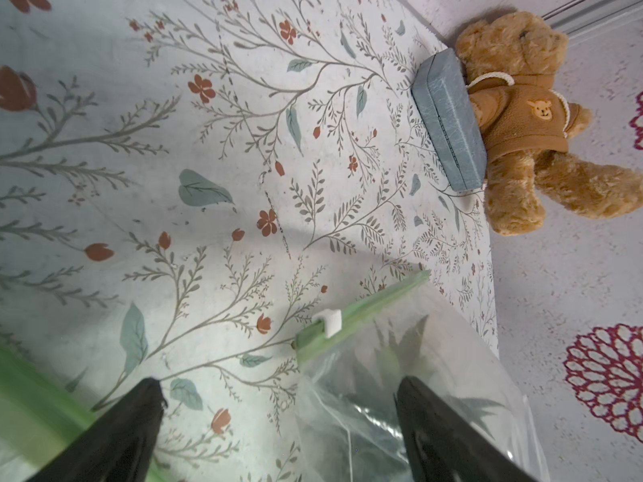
* **point <189, 382> distance from lens (mm):** 130
* **depth at point <174, 197> (mm):** 128
* **viewer distance to point <211, 292> (mm):** 140
* **measured depth of point <360, 171> (mm):** 240
